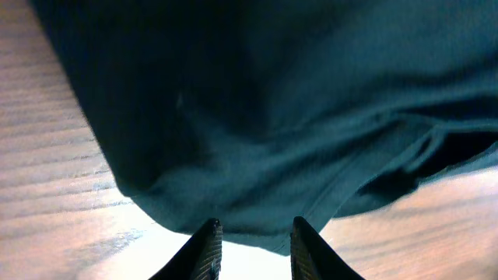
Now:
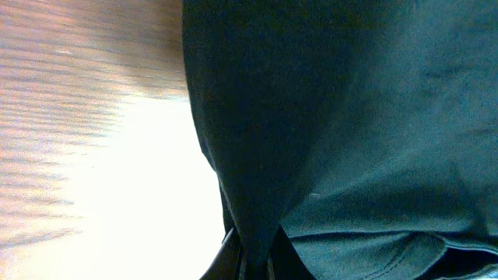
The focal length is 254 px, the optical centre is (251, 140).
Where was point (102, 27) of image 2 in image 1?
out of view
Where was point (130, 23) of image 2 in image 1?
out of view
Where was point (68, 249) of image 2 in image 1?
out of view
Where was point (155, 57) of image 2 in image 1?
out of view
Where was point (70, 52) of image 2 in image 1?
out of view
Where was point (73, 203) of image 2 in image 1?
out of view
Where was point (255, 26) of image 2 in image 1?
out of view
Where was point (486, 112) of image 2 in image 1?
out of view
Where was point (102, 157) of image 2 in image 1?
out of view
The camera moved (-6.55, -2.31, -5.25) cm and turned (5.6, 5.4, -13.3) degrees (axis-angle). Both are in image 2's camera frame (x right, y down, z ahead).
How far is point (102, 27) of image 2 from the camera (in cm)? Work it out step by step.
In image 1: out of view, so can't triangulate
Depth ≈ 11.1 cm
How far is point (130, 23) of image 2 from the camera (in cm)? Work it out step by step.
In image 1: out of view, so can't triangulate
Depth ≈ 11.2 cm
